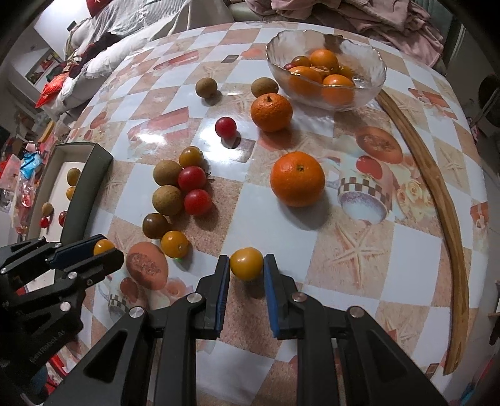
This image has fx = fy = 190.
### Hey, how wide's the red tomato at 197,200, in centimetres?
2.1 centimetres

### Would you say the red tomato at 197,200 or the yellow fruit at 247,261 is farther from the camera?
the red tomato

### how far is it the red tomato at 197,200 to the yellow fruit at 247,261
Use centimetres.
5.8 centimetres

